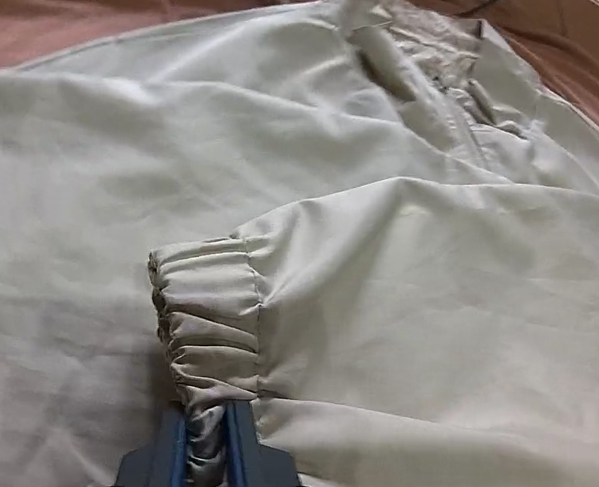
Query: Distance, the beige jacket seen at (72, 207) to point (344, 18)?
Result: 23.3 centimeters
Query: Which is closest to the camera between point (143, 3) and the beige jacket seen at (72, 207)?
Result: The beige jacket seen at (72, 207)
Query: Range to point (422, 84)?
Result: 27.0 centimeters
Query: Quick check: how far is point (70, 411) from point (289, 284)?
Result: 8.4 centimeters
